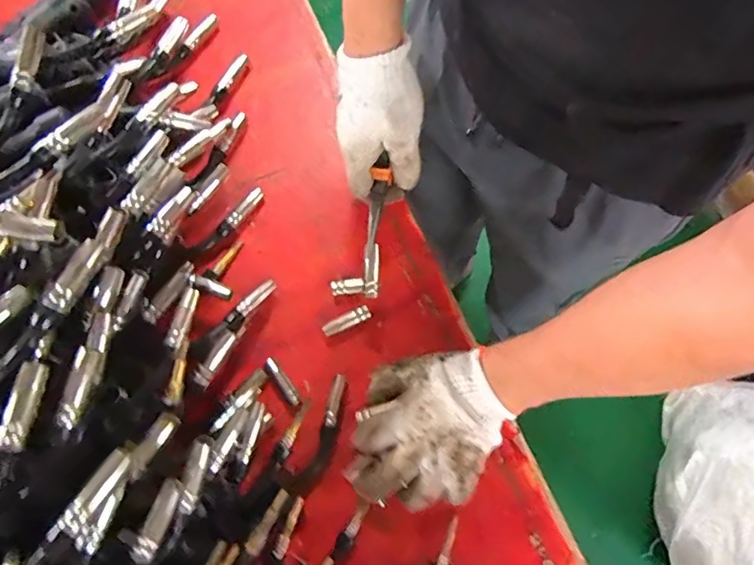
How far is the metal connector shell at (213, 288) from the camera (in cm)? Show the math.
Endpoints: (188, 278), (232, 294)
Real size: about 4.7 cm
Size in the image = sqrt((232 - 188)^2 + (294 - 278)^2) = 47 px
Focal length: about 510 px
Depth = focal length * real size / size in the image = 510 * 4.7 / 47 = 51.0 cm
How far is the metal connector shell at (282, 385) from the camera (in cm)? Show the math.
Endpoints: (267, 358), (298, 406)
Real size: about 6.0 cm
Size in the image = sqrt((298 - 267)^2 + (406 - 358)^2) = 57 px
Depth = focal length * real size / size in the image = 510 * 6.0 / 57 = 53.7 cm
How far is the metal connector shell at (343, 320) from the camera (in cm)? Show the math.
Endpoints: (323, 332), (369, 309)
Real size: about 5.6 cm
Size in the image = sqrt((369 - 323)^2 + (332 - 309)^2) = 51 px
Depth = focal length * real size / size in the image = 510 * 5.6 / 51 = 56.0 cm
